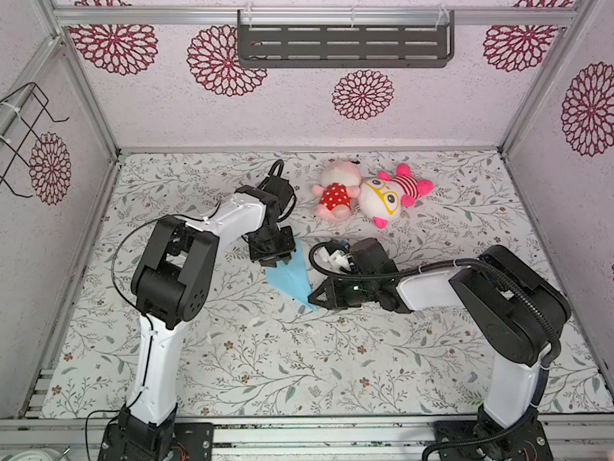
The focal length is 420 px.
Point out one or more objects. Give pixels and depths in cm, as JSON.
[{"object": "pink plush doll red dress", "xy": [340, 180], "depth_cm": 108.2}, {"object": "yellow face plush doll", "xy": [381, 197], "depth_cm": 102.5}]
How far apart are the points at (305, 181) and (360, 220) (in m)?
0.192
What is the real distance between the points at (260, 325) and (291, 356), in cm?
9.3
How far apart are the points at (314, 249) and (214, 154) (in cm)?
51.6
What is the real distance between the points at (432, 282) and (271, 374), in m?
0.402
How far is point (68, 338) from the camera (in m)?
0.887
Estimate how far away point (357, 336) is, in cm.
88.8
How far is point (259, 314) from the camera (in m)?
0.919
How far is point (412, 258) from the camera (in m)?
1.012
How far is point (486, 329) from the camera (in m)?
0.537
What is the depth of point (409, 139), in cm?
126.7
